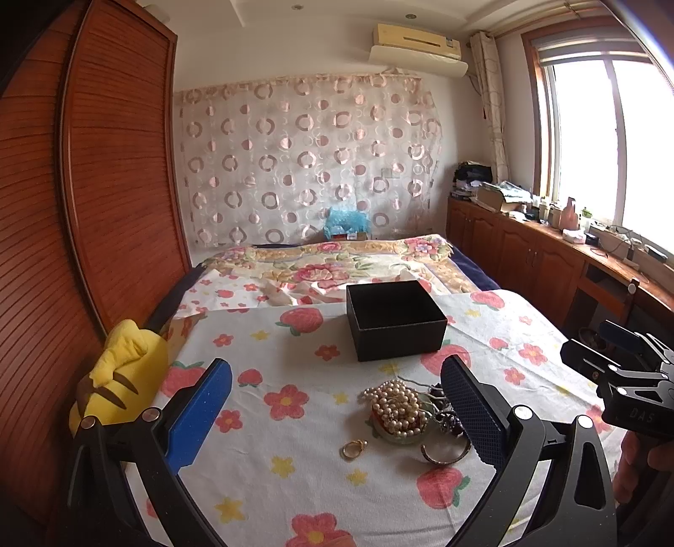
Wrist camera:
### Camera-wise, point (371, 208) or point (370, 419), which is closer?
point (370, 419)

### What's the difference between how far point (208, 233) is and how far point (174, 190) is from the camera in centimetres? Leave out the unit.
102

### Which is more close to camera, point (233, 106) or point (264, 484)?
point (264, 484)

